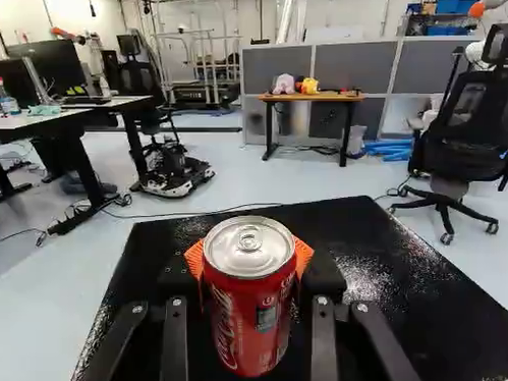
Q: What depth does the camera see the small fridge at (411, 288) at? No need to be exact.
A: 12 inches
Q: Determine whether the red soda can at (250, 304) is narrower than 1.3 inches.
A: no
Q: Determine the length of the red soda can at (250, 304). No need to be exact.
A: 5 inches
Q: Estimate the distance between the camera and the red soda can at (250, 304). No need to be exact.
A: 5 inches
